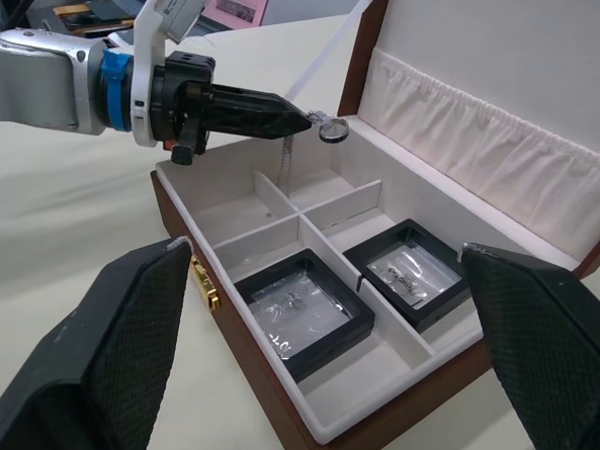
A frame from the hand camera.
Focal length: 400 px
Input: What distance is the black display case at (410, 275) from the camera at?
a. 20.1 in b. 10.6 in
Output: b
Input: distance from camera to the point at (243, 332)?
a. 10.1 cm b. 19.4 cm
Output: b
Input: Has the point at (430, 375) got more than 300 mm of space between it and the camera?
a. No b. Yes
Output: a
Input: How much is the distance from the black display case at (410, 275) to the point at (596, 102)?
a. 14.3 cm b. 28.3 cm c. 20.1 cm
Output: a
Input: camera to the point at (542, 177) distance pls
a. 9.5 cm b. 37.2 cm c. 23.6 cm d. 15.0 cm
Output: c
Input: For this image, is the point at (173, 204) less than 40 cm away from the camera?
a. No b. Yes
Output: b
